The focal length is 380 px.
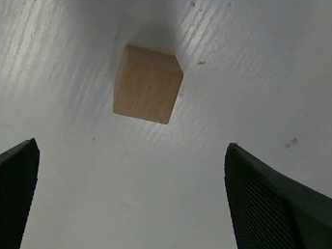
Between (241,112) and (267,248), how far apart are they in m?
0.138

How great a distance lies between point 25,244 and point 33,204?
0.125 feet

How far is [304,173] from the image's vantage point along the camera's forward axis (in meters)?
0.262

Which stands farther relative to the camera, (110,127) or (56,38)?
(110,127)

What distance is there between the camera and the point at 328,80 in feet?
0.755

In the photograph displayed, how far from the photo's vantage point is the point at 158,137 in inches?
9.33

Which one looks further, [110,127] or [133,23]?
[110,127]

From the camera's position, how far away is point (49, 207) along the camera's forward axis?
0.834ft

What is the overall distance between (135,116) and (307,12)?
11.0 centimetres

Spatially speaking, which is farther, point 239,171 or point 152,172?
point 152,172

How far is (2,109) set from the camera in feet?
0.710

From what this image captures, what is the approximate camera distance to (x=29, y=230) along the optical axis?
0.860ft

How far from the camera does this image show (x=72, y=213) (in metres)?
0.259

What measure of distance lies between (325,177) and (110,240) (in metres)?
0.156

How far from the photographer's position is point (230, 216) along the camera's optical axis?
10.81 inches

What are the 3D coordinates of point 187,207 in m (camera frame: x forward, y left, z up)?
(0.266, -0.015, -0.057)

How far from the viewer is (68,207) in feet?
0.839

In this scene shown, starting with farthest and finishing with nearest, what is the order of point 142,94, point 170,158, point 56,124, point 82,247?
point 82,247, point 170,158, point 56,124, point 142,94

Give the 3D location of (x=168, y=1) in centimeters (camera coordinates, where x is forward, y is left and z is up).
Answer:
(19.7, -0.1, 6.5)

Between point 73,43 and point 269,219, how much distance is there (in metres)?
0.145

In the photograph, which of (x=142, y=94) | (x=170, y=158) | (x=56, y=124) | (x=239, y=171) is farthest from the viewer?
(x=170, y=158)

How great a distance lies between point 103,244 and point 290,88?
16.8cm

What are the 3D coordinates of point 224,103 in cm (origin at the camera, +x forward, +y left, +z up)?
(23.0, -3.5, 1.3)
